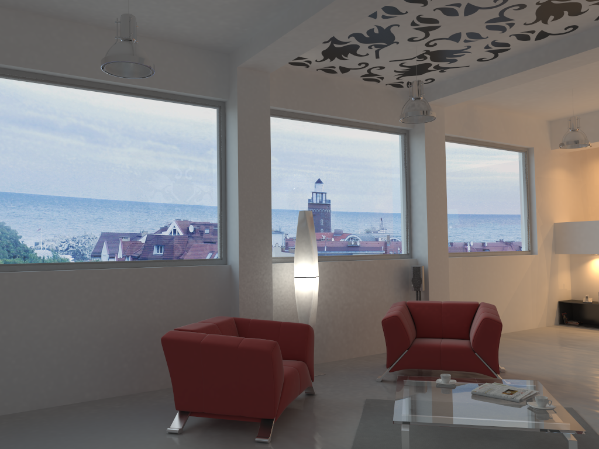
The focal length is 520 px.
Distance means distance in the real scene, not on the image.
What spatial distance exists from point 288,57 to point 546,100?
451cm

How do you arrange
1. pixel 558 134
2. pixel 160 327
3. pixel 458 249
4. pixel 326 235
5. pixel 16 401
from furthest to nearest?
pixel 558 134 → pixel 458 249 → pixel 326 235 → pixel 160 327 → pixel 16 401

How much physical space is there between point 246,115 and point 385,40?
5.37ft

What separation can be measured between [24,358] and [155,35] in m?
3.25

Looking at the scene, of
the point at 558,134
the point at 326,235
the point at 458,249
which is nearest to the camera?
the point at 326,235

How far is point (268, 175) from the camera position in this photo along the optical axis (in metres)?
5.66

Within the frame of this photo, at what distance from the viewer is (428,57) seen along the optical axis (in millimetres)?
5845

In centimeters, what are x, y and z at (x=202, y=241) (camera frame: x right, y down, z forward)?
(-104, 18, 555)

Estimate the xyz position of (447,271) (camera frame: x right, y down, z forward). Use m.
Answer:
(2.03, 0.65, 7.12)

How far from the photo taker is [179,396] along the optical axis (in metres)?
3.98

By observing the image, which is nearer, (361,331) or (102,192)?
(102,192)

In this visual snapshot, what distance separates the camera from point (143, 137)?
17.3ft

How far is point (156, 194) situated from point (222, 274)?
3.53ft

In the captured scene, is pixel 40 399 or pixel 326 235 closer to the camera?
pixel 40 399

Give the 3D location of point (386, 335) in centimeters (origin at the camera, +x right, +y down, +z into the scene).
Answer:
(88, 112, 525)

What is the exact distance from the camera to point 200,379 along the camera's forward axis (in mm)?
3929

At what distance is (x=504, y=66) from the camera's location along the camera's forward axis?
5.99 m

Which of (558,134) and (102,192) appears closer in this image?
(102,192)

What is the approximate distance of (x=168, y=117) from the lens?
17.8 ft

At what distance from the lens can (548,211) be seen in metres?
8.84

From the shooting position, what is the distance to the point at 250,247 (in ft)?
18.0

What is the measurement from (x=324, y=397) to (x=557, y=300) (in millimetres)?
5897

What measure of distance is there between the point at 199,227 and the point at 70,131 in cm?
156
